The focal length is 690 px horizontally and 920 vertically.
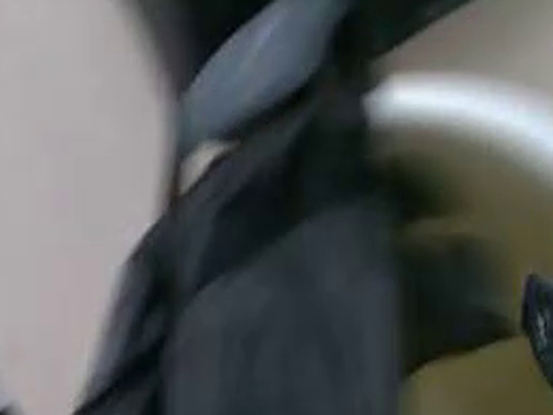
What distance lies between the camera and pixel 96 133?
55.4 cm

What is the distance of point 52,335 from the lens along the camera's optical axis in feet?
2.24

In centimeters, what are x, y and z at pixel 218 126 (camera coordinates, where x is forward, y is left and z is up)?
(23.0, 2.0, 2.0)

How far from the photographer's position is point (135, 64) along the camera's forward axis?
52.0 centimetres

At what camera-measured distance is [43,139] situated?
1.867ft

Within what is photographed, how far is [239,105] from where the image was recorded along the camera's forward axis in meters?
0.23

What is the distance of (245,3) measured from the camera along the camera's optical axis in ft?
1.45

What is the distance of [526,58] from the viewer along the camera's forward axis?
1.691 ft

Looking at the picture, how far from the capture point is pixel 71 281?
0.64 m

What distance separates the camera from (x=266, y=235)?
0.20 metres
